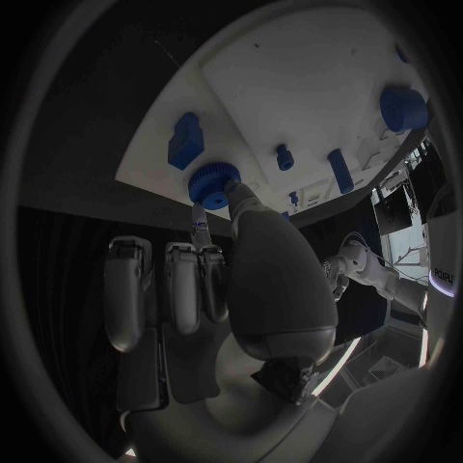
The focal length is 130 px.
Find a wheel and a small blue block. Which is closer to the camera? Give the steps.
Wheel: at (215, 182), depth ≈ 13.0 cm
Small blue block: at (185, 141), depth ≈ 6.2 cm
Compare the depths: 6.2 < 13.0
Closer to the camera: small blue block
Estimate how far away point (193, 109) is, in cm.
6.8
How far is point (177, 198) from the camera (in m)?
0.159
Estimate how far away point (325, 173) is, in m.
0.166
